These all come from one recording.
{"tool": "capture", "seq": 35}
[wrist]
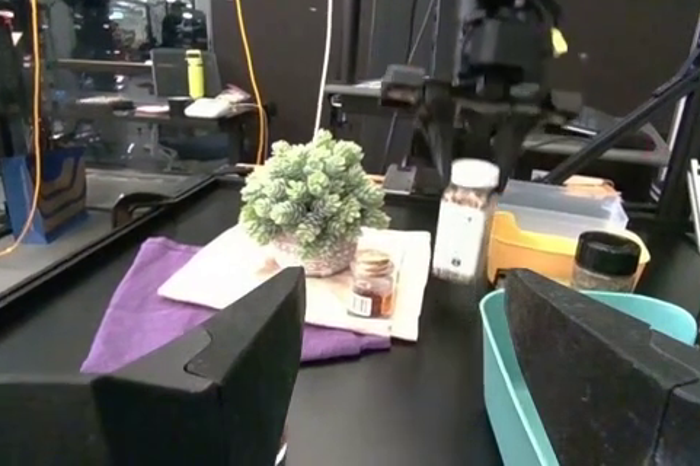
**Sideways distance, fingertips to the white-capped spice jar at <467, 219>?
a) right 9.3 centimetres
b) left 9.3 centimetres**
a

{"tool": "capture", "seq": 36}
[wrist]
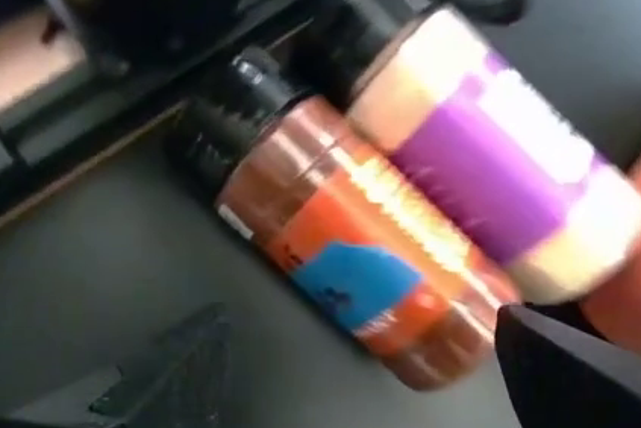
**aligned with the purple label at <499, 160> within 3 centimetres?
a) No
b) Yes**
a

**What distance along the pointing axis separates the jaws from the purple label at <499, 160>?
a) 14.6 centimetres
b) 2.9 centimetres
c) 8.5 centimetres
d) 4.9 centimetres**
d

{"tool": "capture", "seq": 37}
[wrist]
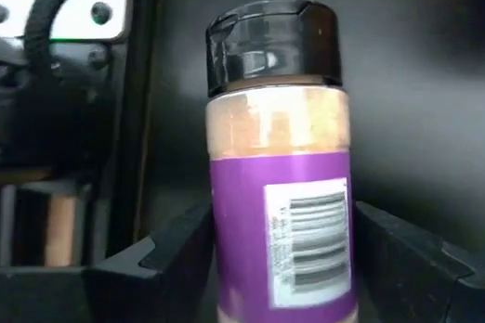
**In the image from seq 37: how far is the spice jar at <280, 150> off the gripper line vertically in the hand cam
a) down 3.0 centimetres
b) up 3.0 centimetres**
b

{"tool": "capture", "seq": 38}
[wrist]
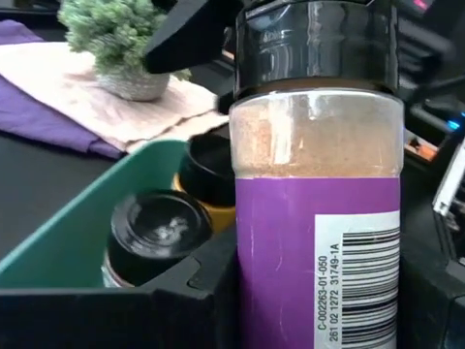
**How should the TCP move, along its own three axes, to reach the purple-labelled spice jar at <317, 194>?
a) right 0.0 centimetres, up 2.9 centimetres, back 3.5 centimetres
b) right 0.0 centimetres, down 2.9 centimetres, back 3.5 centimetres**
a

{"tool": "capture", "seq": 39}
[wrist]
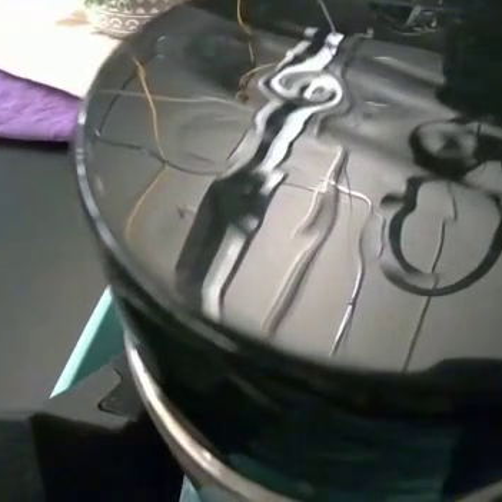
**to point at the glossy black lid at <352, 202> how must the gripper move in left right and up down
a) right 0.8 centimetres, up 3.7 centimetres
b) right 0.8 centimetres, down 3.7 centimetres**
a

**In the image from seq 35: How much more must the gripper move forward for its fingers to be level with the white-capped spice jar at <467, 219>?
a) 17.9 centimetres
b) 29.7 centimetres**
b

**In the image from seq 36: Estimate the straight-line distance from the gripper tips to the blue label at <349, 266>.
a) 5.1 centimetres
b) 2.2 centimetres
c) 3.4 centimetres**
c

